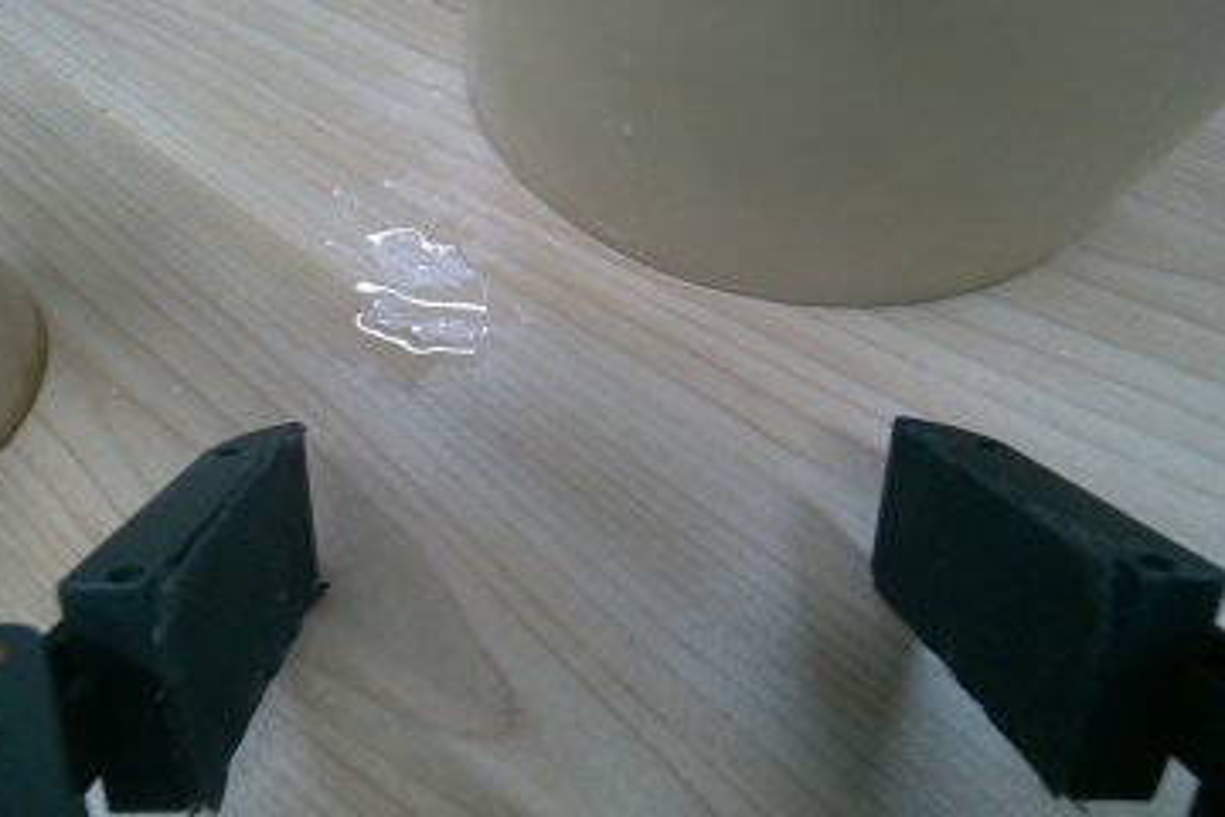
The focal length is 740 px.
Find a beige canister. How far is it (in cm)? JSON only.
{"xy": [828, 151], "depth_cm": 9.6}
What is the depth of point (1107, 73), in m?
0.086
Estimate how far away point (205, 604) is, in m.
0.063
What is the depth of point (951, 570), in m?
0.074
